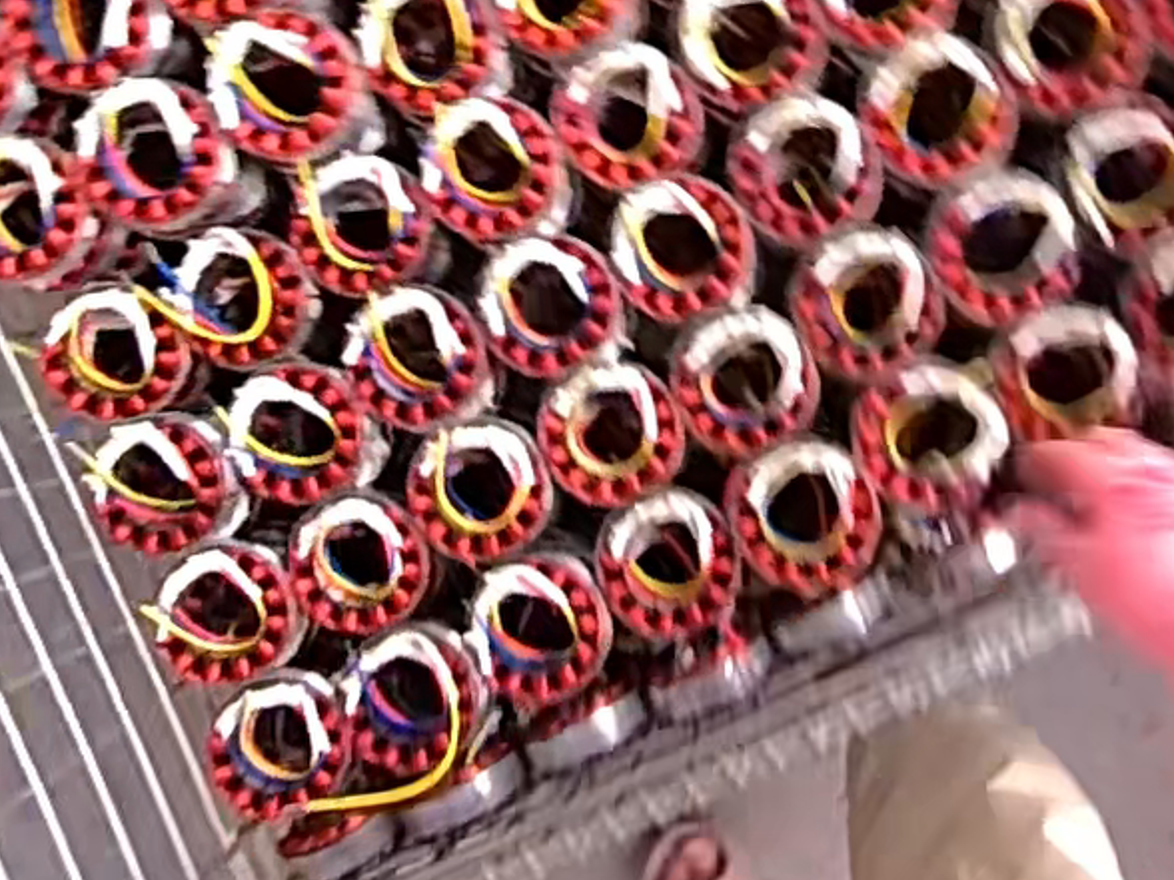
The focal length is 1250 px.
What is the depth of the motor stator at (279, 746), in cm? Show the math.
Endpoints: (282, 671), (282, 822)
True size ≈ 9.8 cm
Apparent size = 822 - 671 = 151 px
Distance = focal length * true size / apparent size = 1250 * 9.8 / 151 = 81.1 cm
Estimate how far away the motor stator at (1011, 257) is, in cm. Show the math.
Endpoints: (1000, 169), (1000, 326)
True size ≈ 9.8 cm
Apparent size = 326 - 169 = 157 px
Distance = focal length * true size / apparent size = 1250 * 9.8 / 157 = 78.0 cm
